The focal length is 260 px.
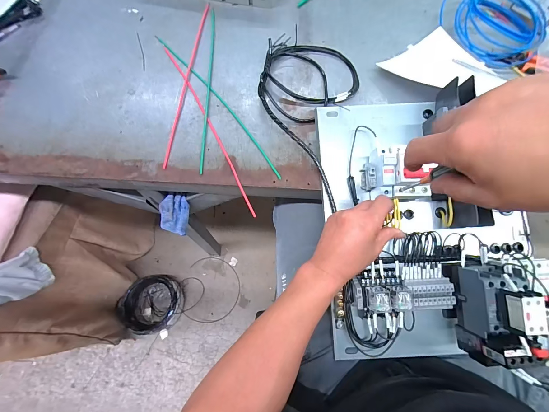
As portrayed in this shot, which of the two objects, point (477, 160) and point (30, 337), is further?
point (30, 337)

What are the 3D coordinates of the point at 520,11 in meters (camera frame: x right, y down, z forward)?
(0.565, -0.443, 0.596)

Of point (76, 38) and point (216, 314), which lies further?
point (216, 314)

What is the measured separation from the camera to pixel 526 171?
15.9 centimetres

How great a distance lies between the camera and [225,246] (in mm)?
1040

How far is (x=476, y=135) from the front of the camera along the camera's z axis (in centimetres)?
17.4

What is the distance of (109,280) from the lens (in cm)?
85.4

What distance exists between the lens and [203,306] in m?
0.939

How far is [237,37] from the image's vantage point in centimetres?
58.7

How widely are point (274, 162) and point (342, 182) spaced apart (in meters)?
0.124

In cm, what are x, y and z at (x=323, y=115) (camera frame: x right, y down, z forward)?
(8.5, -15.3, 44.4)

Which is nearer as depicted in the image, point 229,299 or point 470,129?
point 470,129

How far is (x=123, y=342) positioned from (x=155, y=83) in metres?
0.834

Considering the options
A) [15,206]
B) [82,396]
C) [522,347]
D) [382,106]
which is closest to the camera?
[522,347]

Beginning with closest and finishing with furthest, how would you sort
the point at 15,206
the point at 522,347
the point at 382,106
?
the point at 522,347 < the point at 382,106 < the point at 15,206

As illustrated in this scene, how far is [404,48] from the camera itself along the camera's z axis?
0.567 metres

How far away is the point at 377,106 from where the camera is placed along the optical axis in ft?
1.451

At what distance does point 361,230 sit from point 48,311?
2.654 feet

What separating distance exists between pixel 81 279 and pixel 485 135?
3.088 ft

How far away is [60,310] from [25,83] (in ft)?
1.841

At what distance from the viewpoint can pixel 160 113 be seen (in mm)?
504

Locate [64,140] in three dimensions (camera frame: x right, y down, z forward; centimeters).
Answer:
(-37.1, -11.5, 46.9)

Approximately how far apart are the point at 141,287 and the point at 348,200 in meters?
0.814
